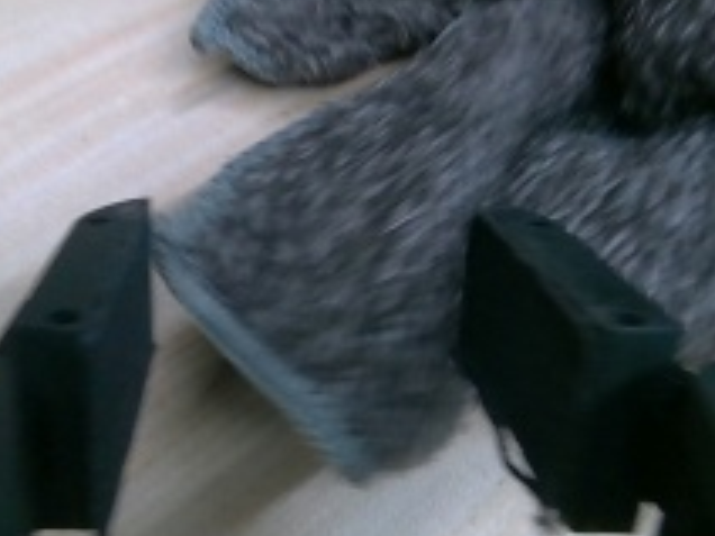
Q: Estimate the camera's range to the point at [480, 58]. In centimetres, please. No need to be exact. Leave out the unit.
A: 12
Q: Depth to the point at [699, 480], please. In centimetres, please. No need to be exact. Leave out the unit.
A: 7
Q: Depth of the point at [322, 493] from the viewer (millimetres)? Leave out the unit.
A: 130
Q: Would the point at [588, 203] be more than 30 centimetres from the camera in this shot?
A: No.
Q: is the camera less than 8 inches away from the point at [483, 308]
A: Yes.
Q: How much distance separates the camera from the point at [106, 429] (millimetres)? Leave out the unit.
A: 73
